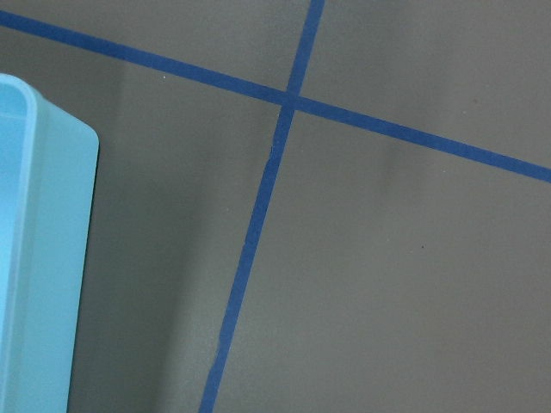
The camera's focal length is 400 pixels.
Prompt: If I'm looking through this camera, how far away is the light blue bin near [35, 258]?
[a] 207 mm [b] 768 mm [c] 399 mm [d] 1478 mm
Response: [a] 207 mm

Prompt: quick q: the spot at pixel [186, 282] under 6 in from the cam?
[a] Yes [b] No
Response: [b] No

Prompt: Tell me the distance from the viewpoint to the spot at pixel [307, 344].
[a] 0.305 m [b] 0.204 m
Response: [a] 0.305 m

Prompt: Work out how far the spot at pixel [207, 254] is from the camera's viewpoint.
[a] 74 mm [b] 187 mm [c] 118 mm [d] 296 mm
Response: [d] 296 mm

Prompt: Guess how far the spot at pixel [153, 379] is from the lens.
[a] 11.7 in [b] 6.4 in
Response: [a] 11.7 in

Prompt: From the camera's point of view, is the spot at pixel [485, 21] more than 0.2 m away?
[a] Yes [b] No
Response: [a] Yes

